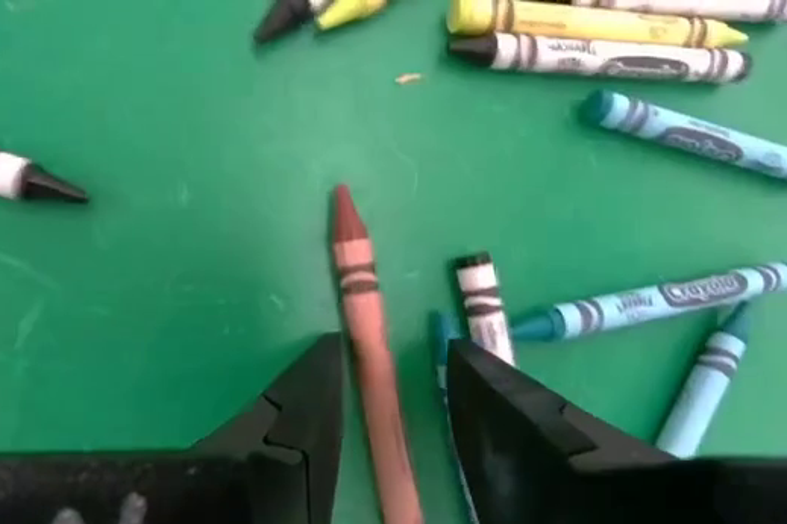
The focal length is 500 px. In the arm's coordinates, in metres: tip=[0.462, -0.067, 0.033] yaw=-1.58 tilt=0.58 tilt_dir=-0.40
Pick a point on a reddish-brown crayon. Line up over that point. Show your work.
Reddish-brown crayon: at (364, 324)
Spot straight below the gripper: (400, 357)
Gap right in the image ~ -0.009 m
Gap up in the image ~ 0.007 m
Image right, in the arm's axes = (cos(yaw), sin(yaw)) = (cos(-1.58), sin(-1.58)) = (-0.009, -1.000)
Image up, in the arm's axes = (-sin(yaw), cos(yaw)) = (1.000, -0.009)
Move = gap right * image right + gap up * image up = -0.009 * (-0.009, -1.000) + 0.007 * (1.000, -0.009) = (0.007, 0.009) m
Goal = tip + move = (0.462, -0.067) + (0.007, 0.009) = (0.469, -0.058) m
Distance to move = sqrt(0.007**2 + 0.009**2) = 0.011 m
Lined up already (within 0.02 m)? 0.011 < 0.02, so yes
